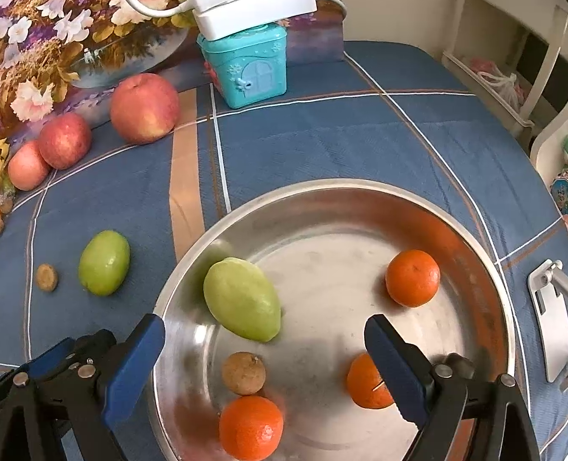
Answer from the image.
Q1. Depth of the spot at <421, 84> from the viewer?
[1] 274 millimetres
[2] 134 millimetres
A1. 1

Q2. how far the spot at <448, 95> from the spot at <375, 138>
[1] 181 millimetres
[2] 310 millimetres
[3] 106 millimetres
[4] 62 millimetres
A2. 1

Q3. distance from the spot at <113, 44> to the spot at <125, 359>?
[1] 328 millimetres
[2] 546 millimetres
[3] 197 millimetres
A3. 1

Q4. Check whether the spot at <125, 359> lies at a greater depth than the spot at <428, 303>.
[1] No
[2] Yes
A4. 1

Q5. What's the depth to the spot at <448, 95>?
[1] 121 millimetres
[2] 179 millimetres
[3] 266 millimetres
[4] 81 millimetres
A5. 3

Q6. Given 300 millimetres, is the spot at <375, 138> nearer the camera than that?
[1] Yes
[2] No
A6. 1

